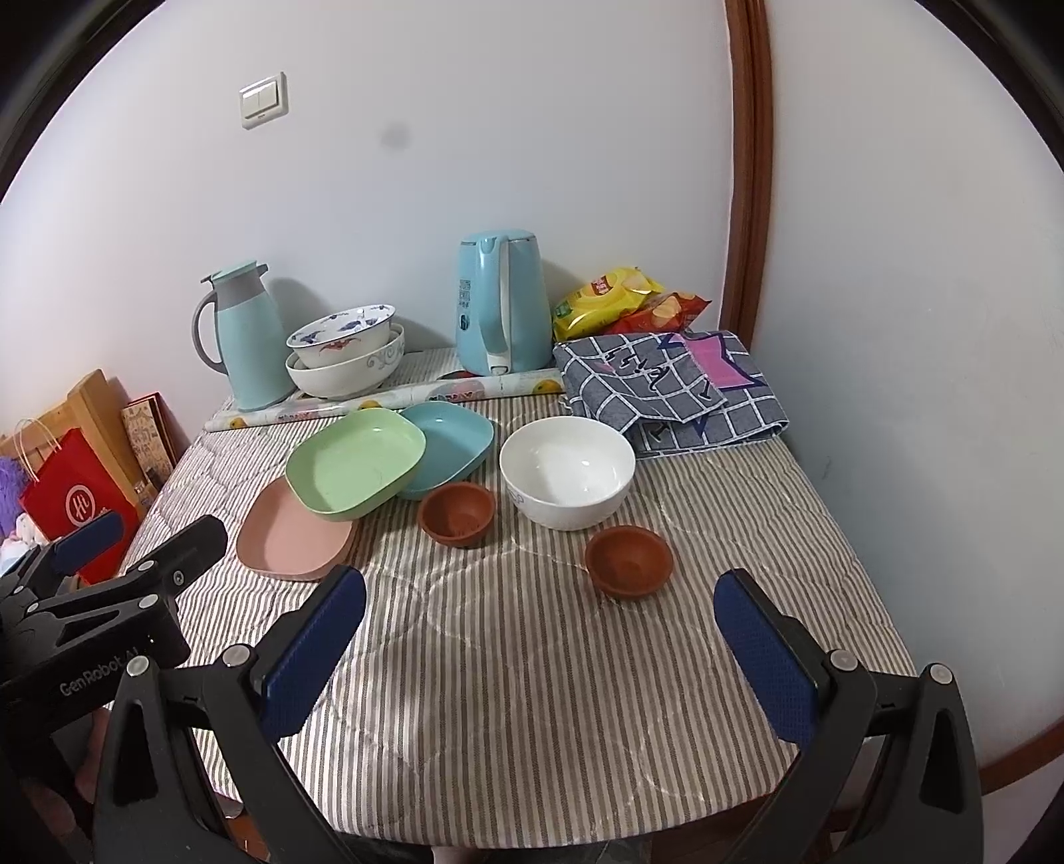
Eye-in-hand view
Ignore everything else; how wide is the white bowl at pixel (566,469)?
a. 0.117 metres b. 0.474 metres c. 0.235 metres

a. 0.117 metres

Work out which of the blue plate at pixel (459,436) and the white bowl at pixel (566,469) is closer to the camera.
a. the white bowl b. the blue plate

a. the white bowl

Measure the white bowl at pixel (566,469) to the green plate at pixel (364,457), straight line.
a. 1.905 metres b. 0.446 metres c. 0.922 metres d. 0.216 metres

d. 0.216 metres

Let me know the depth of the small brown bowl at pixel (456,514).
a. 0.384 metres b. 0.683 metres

a. 0.384 metres

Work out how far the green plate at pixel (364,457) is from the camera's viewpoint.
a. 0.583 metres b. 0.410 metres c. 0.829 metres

b. 0.410 metres

